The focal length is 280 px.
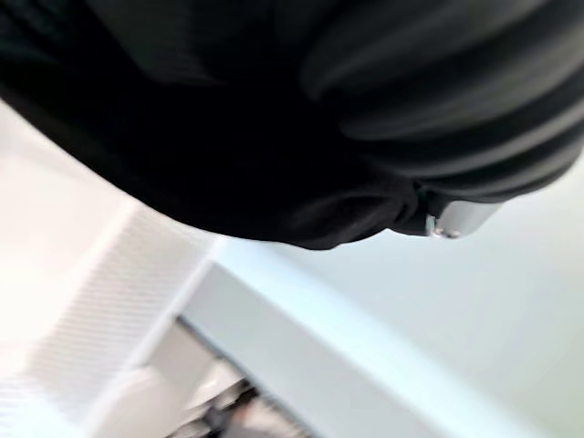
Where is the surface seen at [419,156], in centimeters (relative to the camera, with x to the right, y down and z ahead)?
(2.8, -1.7, 6.5)

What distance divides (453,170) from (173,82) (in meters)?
0.07

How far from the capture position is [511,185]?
67 millimetres

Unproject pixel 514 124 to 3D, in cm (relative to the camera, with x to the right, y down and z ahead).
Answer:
(4.3, -2.1, 5.5)

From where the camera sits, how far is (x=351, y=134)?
0.07 m

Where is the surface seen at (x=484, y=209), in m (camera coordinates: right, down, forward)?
(0.066, -0.007, 0.100)

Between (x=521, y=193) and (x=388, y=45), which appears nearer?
(x=388, y=45)

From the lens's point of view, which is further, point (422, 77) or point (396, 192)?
point (396, 192)

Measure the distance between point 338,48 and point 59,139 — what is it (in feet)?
0.26

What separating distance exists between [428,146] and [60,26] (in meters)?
0.09

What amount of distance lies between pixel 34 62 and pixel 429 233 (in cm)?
13.6

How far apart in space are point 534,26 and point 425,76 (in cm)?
1.6

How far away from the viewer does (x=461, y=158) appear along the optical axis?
0.06 m

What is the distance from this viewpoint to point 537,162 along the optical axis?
0.205 feet

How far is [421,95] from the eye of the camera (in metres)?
0.05

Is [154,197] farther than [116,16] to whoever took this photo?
Yes

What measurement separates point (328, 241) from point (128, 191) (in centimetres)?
6.3

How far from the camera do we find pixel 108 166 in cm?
7.9

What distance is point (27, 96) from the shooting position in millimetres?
71

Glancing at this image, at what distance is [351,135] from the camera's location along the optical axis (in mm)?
67

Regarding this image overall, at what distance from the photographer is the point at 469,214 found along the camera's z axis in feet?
0.34
